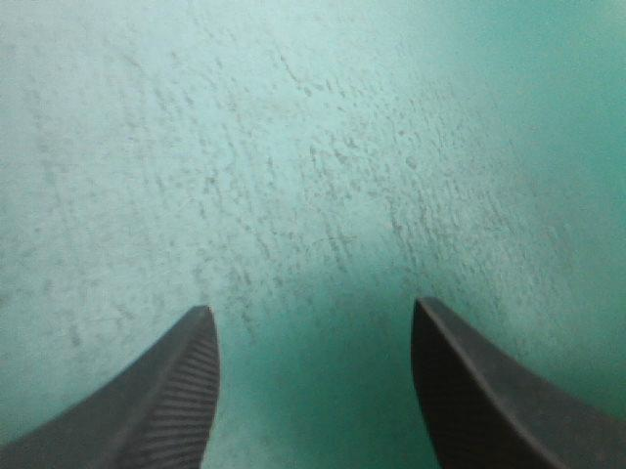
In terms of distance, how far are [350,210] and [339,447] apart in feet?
0.444

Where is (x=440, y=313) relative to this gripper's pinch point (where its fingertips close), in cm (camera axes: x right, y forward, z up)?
(2.7, -1.3, 0.9)

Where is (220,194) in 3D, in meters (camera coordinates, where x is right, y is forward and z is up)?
(-0.050, 0.272, 0.009)

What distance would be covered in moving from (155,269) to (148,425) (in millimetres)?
173

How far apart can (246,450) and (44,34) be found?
0.790 ft

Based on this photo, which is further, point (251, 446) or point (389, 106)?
point (389, 106)

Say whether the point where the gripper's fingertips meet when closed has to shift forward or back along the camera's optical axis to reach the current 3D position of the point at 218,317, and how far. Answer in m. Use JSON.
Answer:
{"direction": "forward", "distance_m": 0.123}

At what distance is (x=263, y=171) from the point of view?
290 mm

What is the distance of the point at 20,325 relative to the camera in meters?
0.206

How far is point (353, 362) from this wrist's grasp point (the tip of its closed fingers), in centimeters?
15.6

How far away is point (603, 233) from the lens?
1.356 feet

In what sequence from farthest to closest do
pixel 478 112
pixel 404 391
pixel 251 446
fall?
pixel 478 112 → pixel 404 391 → pixel 251 446

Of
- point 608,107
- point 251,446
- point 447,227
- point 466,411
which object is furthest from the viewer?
point 608,107

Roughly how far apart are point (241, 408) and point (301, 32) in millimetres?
256

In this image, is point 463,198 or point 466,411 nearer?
point 466,411

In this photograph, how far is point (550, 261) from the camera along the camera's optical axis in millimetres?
370

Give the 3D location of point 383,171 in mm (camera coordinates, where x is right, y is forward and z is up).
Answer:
(51, 333, 27)

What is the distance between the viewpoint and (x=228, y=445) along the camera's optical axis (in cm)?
22.1

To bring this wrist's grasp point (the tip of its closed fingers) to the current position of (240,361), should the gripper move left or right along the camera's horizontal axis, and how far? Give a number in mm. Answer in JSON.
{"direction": "left", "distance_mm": 36}

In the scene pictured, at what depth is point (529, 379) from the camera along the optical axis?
8.0 centimetres

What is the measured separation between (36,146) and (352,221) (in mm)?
178

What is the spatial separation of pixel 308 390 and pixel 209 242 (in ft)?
0.302

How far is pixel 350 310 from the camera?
27.8 cm

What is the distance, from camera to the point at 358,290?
0.286 metres

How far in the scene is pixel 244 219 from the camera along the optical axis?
0.272 m

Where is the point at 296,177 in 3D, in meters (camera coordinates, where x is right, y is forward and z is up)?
(-0.008, 0.299, 0.021)

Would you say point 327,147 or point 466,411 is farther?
point 327,147
